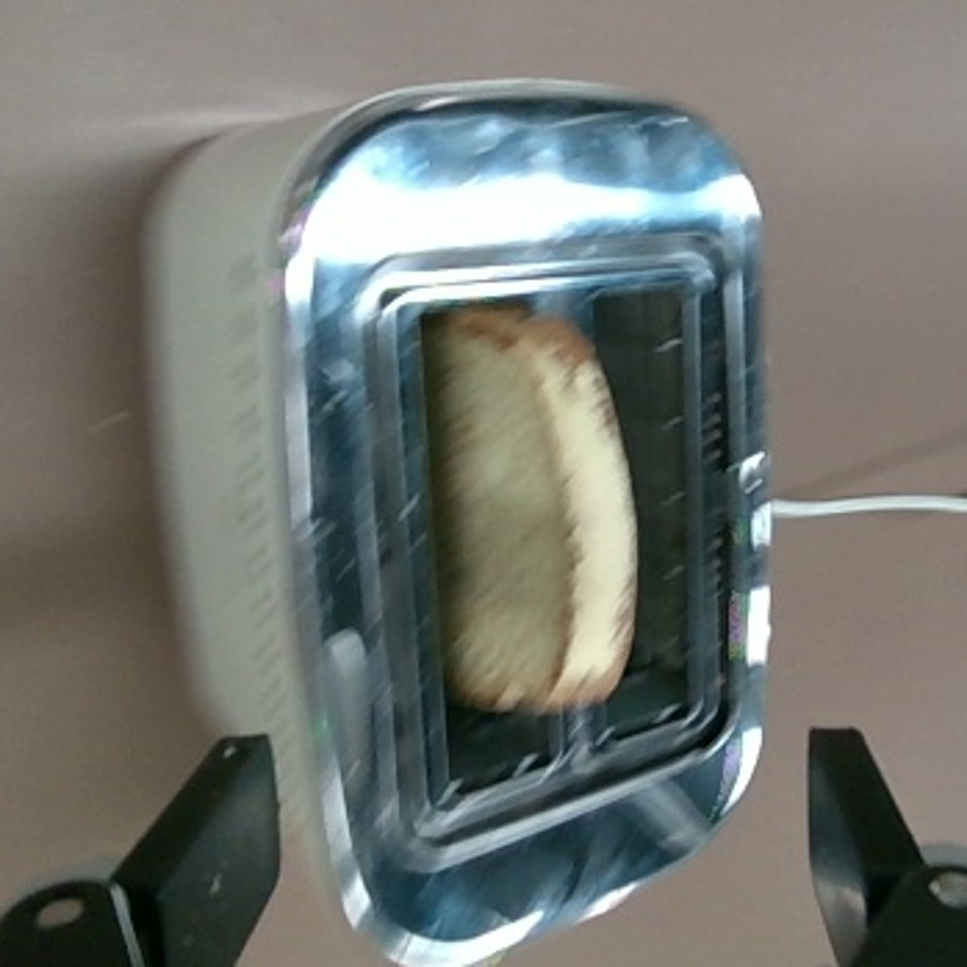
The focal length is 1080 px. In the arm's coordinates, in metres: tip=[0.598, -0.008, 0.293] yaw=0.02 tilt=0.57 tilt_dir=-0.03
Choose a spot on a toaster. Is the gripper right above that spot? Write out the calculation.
Toaster: at (234, 453)
Where the gripper would land: (304, 560)
Offset right in the image ~ -0.003 m
Offset up in the image ~ 0.018 m
Image right, in the arm's axes = (cos(yaw), sin(yaw)) = (cos(0.02), sin(0.02)) = (1.000, 0.020)
Image up, in the arm's axes = (-sin(yaw), cos(yaw)) = (-0.020, 1.000)
Move = offset right * image right + offset up * image up = -0.003 * (1.000, 0.020) + 0.018 * (-0.020, 1.000) = (-0.003, 0.018) m
Target = tip + move = (0.598, -0.008) + (-0.003, 0.018) = (0.595, 0.010) m
Length of the move = sqrt((-0.003)**2 + 0.018**2) = 0.018 m
Lined up (within 0.02 m)? 0.018 < 0.02, so yes
